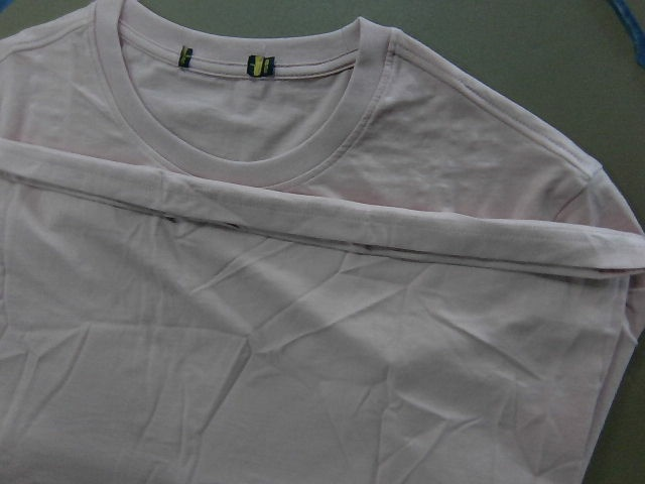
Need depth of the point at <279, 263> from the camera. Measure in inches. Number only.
11.2
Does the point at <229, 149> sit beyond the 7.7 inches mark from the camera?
yep
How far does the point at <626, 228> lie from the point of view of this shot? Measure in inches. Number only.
9.7
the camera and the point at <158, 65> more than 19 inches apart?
nope
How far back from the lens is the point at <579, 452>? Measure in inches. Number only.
10.1
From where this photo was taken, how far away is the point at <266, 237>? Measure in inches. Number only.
11.2
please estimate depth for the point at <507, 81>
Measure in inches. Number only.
10.0
